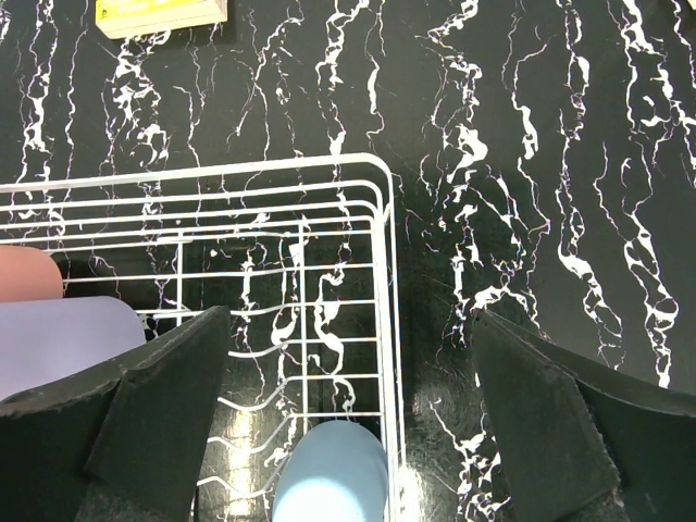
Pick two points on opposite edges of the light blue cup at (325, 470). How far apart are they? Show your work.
Actual size: about 6.5 cm
Edge pixels: (283, 470), (386, 470)
Size in pixels = 386 - 283 = 103 px
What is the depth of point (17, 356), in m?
0.252
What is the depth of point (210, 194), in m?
0.409
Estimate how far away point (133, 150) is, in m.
0.426
